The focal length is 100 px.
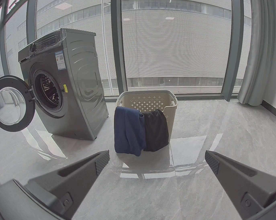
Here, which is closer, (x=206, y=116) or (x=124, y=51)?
(x=206, y=116)

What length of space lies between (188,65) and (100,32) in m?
1.191

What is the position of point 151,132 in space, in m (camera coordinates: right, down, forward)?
(0.076, 0.135, 0.610)

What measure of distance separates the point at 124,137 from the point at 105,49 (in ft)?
3.575

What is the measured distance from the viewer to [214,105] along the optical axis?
1.142 metres

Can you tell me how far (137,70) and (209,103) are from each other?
1065 mm

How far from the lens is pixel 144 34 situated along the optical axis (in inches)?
40.08

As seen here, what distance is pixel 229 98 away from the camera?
1158 millimetres

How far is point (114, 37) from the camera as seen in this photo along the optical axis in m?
0.944

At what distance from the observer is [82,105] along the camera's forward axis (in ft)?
2.321

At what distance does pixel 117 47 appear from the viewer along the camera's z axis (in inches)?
39.47

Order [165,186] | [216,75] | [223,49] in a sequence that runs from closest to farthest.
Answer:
1. [165,186]
2. [223,49]
3. [216,75]

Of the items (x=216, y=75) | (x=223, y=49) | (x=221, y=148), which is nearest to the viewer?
(x=221, y=148)

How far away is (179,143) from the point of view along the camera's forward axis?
75.2cm

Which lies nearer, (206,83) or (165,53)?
(165,53)

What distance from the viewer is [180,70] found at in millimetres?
1211

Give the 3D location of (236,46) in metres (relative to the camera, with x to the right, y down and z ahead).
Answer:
(1.210, -0.778, 0.786)

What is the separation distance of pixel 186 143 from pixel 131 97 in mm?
564

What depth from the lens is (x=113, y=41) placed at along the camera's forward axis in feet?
3.179

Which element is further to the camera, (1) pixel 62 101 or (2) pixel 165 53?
(2) pixel 165 53

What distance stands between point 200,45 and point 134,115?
1.213m

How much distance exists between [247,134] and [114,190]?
3.838 feet

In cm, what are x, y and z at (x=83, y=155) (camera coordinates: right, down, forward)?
(-42.3, 35.4, 74.8)
